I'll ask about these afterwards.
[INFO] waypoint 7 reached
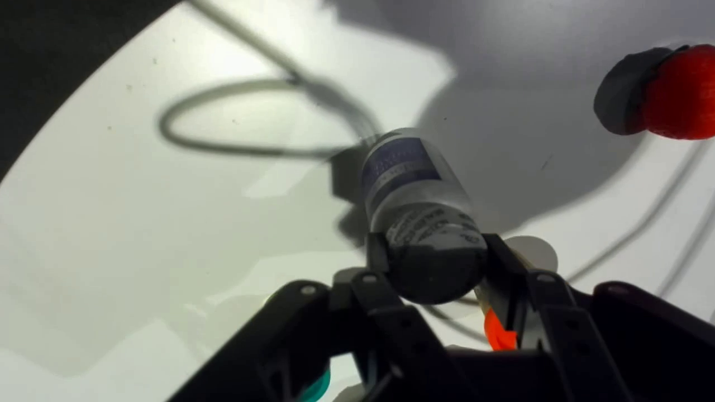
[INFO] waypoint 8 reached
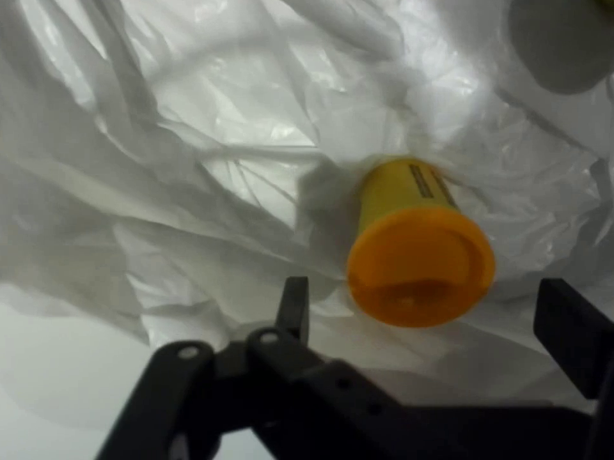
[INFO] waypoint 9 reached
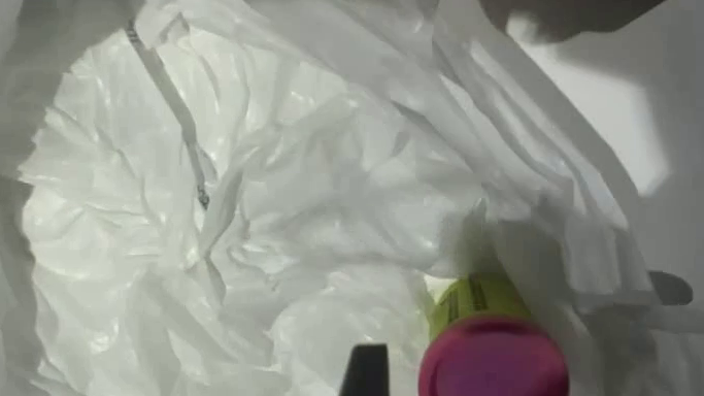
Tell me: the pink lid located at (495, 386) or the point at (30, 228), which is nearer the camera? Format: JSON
{"estimate": "pink lid located at (495, 386)"}
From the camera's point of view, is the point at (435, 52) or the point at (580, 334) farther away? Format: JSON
{"estimate": "point at (580, 334)"}
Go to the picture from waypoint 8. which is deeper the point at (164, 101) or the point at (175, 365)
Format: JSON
{"estimate": "point at (164, 101)"}
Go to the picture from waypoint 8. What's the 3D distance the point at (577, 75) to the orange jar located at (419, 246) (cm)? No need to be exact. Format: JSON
{"estimate_cm": 9}
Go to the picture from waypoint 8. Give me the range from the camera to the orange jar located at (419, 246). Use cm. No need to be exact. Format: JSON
{"estimate_cm": 16}
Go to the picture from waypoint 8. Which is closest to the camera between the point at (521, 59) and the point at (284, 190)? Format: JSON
{"estimate": "point at (521, 59)"}
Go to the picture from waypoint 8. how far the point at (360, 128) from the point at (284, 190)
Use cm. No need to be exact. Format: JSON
{"estimate_cm": 4}
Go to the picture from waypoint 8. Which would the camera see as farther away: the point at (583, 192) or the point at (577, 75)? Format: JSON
{"estimate": "point at (583, 192)"}
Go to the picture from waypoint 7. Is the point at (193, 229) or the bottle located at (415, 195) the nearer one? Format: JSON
{"estimate": "bottle located at (415, 195)"}
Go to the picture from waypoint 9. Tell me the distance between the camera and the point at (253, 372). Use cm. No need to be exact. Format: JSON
{"estimate_cm": 30}
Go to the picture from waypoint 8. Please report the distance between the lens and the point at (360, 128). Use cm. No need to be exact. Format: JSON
{"estimate_cm": 18}
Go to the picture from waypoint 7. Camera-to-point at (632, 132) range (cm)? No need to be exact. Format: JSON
{"estimate_cm": 23}
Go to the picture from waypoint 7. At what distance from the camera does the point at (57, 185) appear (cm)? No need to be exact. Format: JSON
{"estimate_cm": 22}
